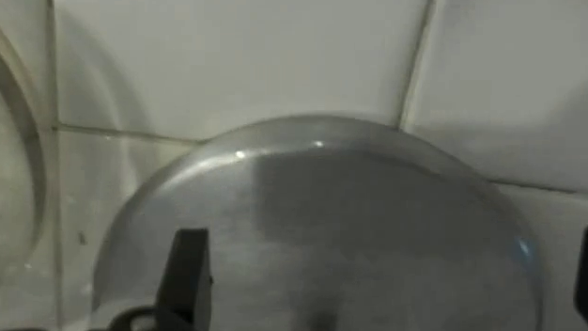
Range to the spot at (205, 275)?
0.142 m
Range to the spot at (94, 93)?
0.216 m
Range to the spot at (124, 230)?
0.217 m
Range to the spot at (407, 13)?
0.200 m
